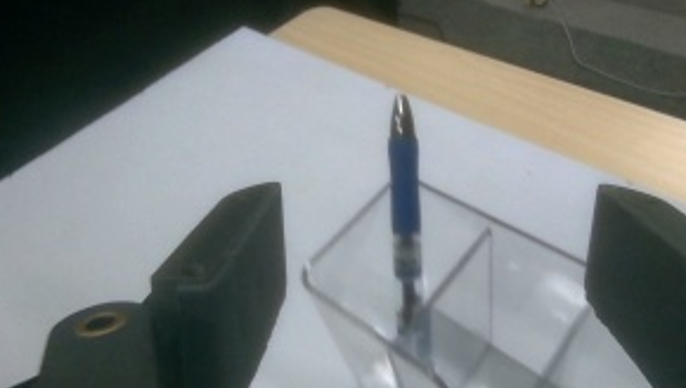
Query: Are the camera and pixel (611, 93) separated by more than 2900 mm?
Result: no
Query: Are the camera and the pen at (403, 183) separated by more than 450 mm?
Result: no
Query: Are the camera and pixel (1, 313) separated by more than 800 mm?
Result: no
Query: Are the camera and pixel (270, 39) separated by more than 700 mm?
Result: no
